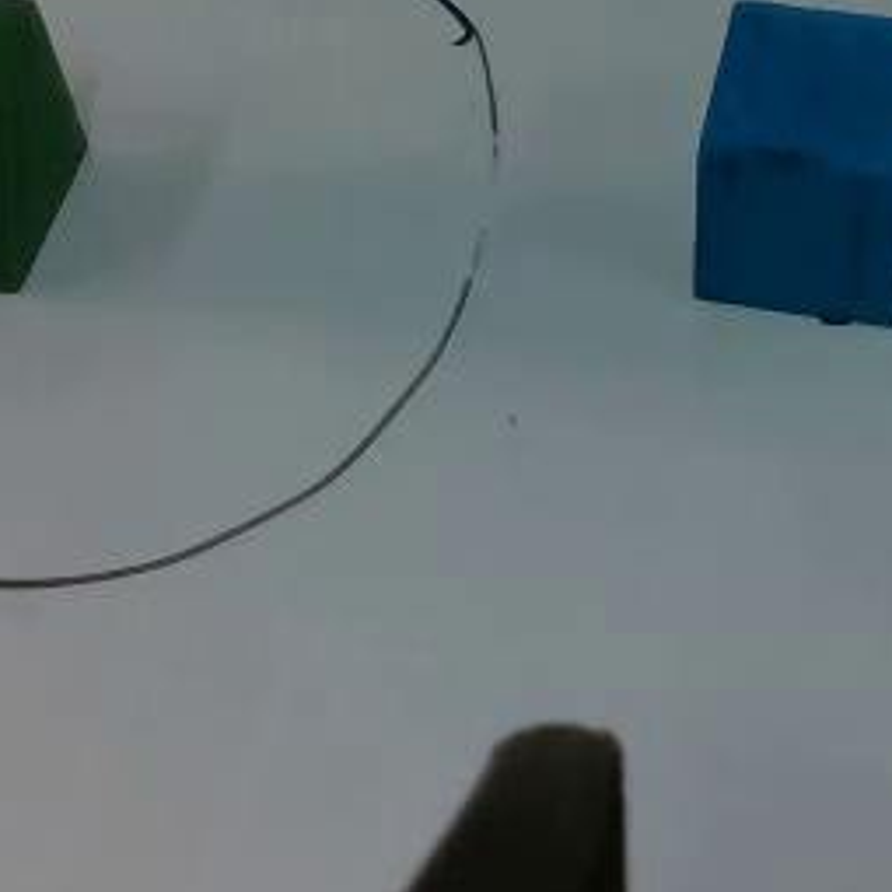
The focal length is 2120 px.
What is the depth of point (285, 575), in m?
0.448
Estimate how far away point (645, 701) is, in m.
0.428
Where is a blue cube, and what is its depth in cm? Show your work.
Pixel: (820, 162)
Endpoints: (794, 312), (834, 13)
Span in the image = sqrt((834 - 794)^2 + (312 - 13)^2) = 302 px
True span: about 6.9 cm
Depth = focal length * true span / span in the image = 2120 * 6.9 / 302 = 48.4 cm
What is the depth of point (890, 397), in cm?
47.9
